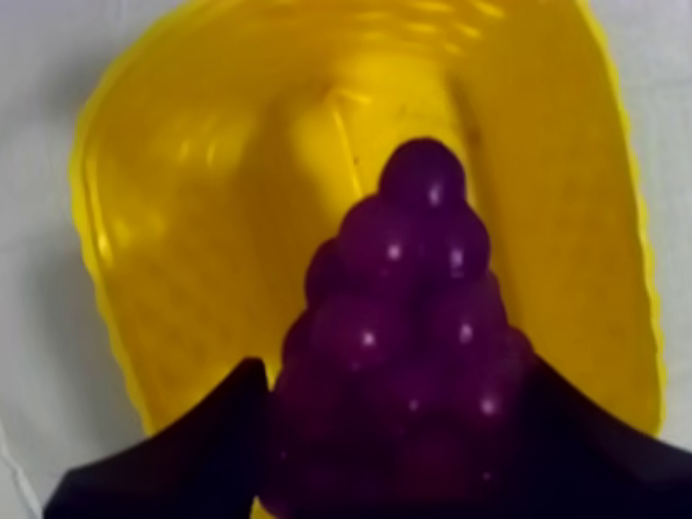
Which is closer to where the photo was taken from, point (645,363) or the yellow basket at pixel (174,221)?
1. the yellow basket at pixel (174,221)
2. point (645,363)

2

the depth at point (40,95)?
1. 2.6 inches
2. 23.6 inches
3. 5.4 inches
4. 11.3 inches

4

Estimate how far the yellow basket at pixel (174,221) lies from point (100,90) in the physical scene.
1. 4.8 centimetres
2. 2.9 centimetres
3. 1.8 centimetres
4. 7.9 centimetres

4

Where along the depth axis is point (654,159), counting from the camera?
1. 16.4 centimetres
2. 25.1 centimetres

2

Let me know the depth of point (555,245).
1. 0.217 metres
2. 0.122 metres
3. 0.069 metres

1

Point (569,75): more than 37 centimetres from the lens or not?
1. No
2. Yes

1

